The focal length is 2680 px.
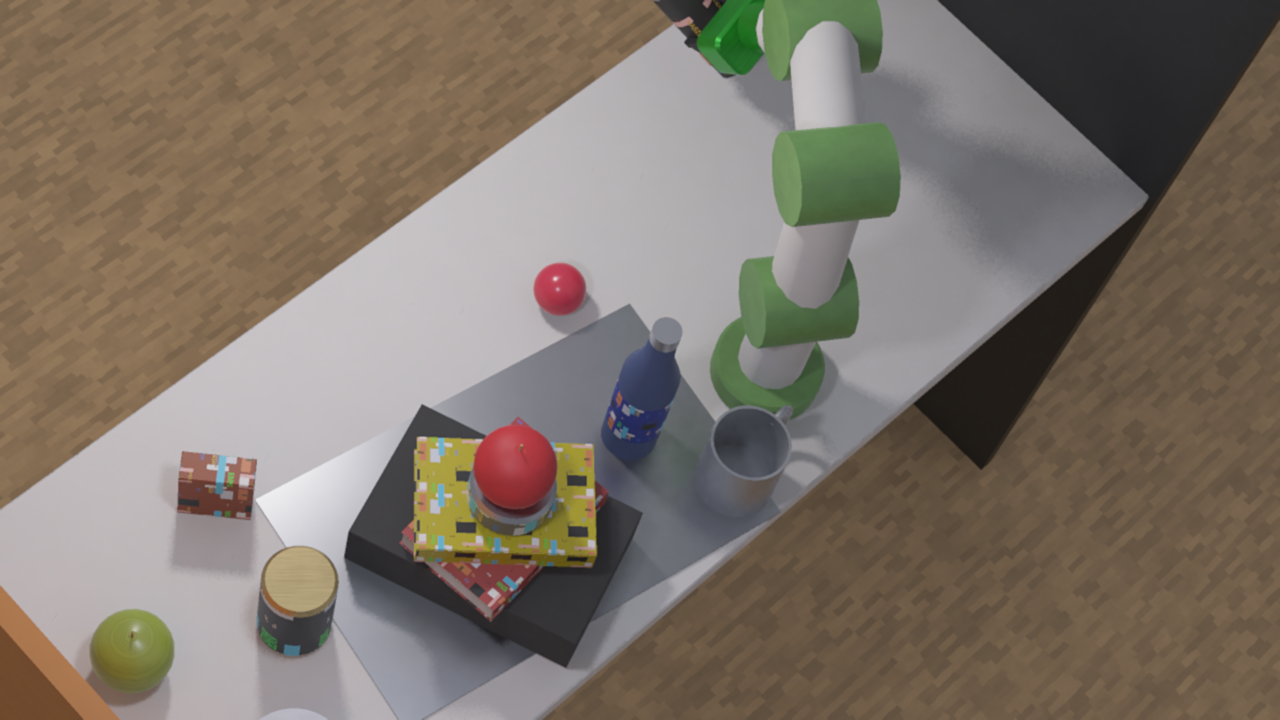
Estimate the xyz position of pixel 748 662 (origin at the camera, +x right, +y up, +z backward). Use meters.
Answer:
(0.141, -0.394, -3.497)

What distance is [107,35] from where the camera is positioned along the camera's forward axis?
3777mm

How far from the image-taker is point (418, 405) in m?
2.784

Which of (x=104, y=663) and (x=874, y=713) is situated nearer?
(x=104, y=663)

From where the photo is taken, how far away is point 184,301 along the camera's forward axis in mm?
3604

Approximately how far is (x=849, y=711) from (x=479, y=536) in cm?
103.6

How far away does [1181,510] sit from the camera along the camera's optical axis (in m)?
3.710

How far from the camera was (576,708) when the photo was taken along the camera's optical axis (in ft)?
11.247

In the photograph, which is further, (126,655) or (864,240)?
(864,240)

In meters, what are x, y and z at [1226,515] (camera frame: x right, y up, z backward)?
(0.813, -0.216, -3.718)

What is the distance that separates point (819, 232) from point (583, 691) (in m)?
1.049

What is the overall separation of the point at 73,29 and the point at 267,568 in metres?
1.458

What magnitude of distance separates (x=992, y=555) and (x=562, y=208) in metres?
0.999

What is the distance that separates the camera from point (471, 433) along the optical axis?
2702mm

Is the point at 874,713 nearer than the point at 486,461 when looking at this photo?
No

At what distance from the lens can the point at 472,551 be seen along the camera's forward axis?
2582mm

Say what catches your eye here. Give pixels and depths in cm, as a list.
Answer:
- mug (743,459): 281.0 cm
- bottle (644,394): 266.7 cm

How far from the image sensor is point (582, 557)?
102.50 inches
